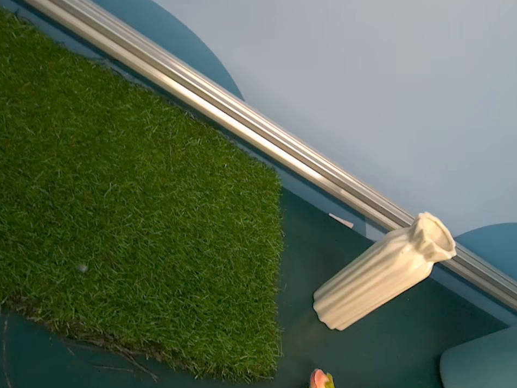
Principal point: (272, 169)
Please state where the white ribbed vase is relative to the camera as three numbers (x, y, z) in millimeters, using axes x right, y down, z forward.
(128, 59, 363)
